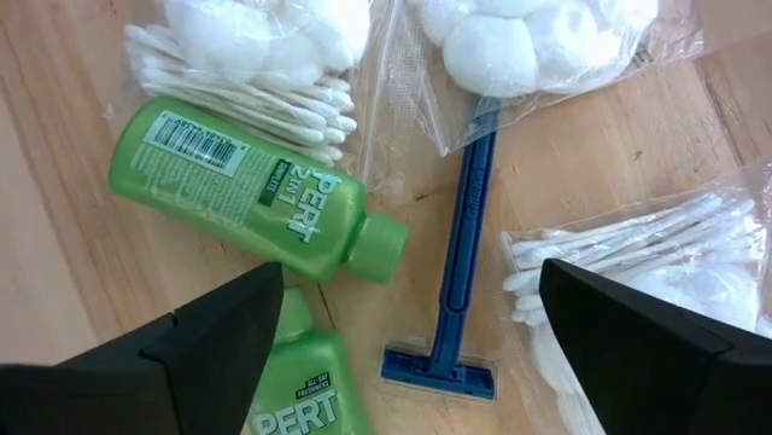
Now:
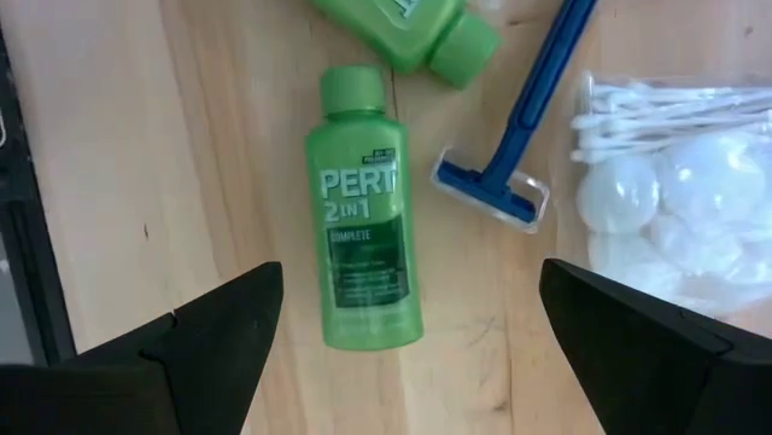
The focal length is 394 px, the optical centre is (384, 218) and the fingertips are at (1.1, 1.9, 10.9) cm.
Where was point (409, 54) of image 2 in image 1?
[323, 267]
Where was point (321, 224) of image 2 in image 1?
out of view
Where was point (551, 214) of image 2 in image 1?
[511, 383]
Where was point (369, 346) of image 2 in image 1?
out of view
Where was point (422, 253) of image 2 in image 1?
out of view
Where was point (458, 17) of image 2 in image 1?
[362, 221]
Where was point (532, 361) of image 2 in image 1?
out of view
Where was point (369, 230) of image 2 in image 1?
out of view
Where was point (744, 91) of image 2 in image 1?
[658, 217]
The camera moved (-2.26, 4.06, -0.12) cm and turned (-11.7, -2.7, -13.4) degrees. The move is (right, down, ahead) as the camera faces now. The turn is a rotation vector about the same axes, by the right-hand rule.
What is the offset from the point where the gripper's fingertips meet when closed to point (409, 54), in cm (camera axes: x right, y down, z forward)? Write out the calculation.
In image 1: (323, 267)
Lens distortion: small
Without the rotation = (323, 267) rotated by (11.7, 2.7, 13.4) degrees = (342, 174)
Disparity in y = 174 − 54 = 120 px
Pixels from centre = 174 − 218 = -44 px
Depth = (focal length × move down − pixels from centre × move ahead) ÷ disparity = (394 × 4.06 − (-44) × (-0.12)) ÷ 120 = (1599.64 − 5.28) ÷ 120 = 1594.36 ÷ 120 = 13.3 cm
Right of the camera = (x − centre x) × depth ÷ focal length = (409 − 384) × 13.3 ÷ 394 = 0.8 cm
Down from the camera = (y − centre y) × depth ÷ focal length = (54 − 218) × 13.3 ÷ 394 = -5.5 cm
From the fingertips = (right, down, depth) − fingertips = (0.8, -5.5, 13.3) − (1.1, 1.9, 10.9) = (-0.3, -7.4, 2.4) cm
Is that point where the fingertips would close? no
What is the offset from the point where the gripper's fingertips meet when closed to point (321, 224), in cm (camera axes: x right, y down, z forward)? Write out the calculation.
In image 1: out of view, so can't triangulate
Estimated depth ≈ 13.3 cm
Right of the camera = (x − centre x) × depth ÷ focal length = (321 − 384) × 13.3 ÷ 394 = -2.1 cm
Down from the camera = (y − centre y) × depth ÷ focal length = (224 − 218) × 13.3 ÷ 394 = 0.2 cm
From the fingertips = (right, down, depth) − fingertips = (-2.1, 0.2, 13.3) − (1.1, 1.9, 10.9) = (-3.2, -1.7, 2.4) cm
Is that point where the fingertips would close? no
